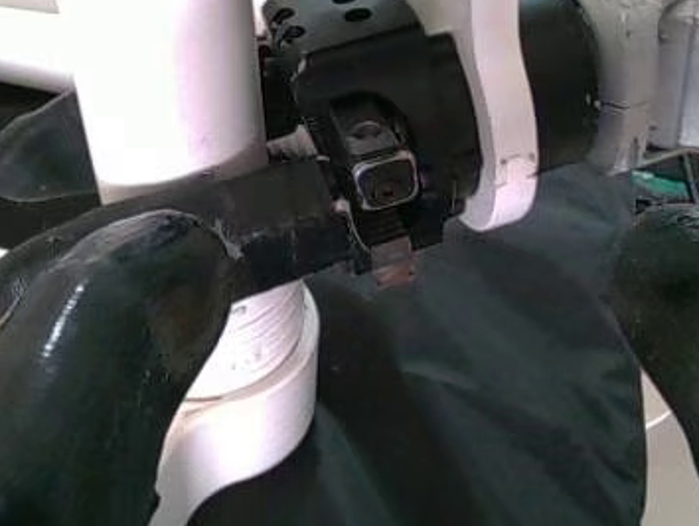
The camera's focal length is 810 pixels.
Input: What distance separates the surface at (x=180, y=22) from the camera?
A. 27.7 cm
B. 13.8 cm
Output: B.
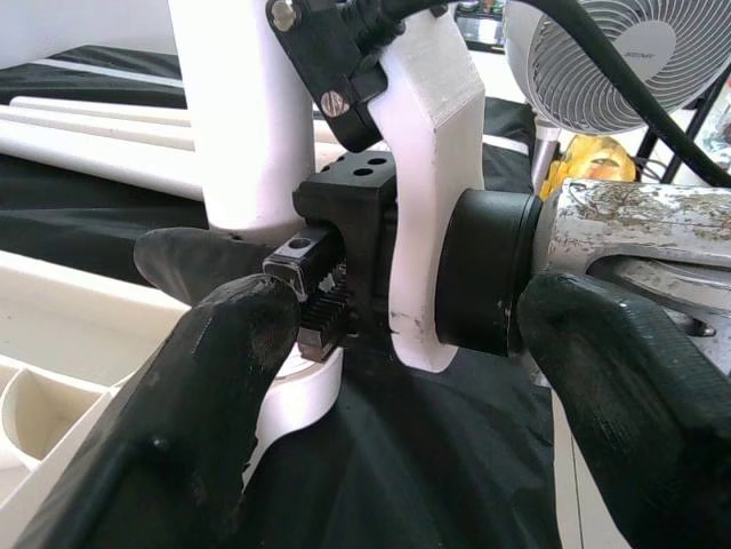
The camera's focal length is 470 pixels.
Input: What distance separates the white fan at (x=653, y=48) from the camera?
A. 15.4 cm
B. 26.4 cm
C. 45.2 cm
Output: C.
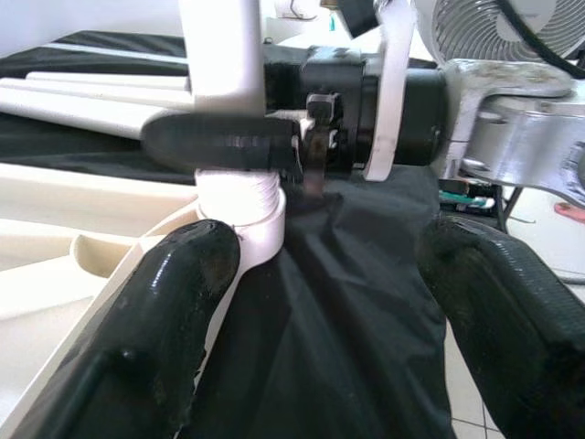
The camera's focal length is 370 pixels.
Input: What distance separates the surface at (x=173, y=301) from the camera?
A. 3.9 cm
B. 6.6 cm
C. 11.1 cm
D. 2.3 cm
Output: B.
